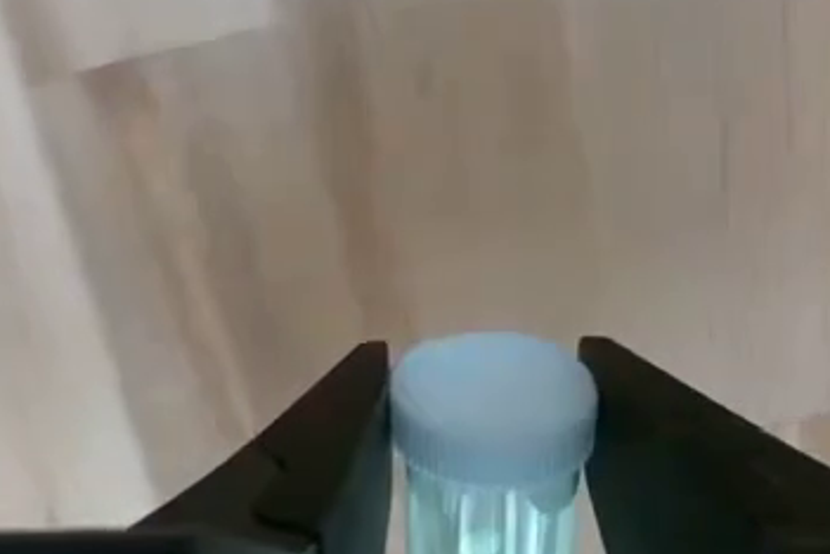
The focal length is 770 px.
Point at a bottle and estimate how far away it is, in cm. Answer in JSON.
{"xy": [490, 391], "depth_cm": 9.2}
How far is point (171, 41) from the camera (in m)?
0.122
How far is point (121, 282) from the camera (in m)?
0.129
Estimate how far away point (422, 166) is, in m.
0.126
